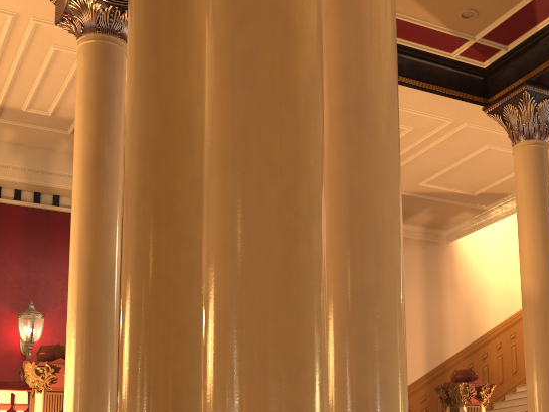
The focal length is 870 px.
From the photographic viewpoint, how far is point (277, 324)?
7.53 ft

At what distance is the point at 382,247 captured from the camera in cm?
353

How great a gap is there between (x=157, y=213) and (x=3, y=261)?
8363 mm

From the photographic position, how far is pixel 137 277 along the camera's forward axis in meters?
3.14

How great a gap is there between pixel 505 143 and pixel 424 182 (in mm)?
1539

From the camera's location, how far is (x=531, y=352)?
801 cm

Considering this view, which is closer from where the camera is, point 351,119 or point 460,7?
point 351,119

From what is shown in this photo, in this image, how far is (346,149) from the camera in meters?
3.67

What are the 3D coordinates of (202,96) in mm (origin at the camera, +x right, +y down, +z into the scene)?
(-263, -394, 3387)

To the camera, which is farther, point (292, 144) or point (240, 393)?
point (292, 144)

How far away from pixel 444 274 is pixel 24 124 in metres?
6.96

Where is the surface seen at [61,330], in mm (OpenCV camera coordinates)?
(-2590, 1553, 11039)

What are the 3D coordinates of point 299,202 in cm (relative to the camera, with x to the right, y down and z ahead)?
(7, -1, 244)

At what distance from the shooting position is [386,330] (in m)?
3.42

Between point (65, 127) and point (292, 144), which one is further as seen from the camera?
point (65, 127)

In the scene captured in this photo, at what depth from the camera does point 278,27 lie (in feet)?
8.47

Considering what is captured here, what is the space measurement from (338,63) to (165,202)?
106 cm

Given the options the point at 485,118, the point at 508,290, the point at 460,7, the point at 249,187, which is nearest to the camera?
the point at 249,187

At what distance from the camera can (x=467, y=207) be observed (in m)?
13.3

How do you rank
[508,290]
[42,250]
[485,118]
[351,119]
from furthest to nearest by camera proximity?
[508,290]
[42,250]
[485,118]
[351,119]

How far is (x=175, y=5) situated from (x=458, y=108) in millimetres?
7118

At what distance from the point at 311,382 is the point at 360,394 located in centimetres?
109

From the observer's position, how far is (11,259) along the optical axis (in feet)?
36.3
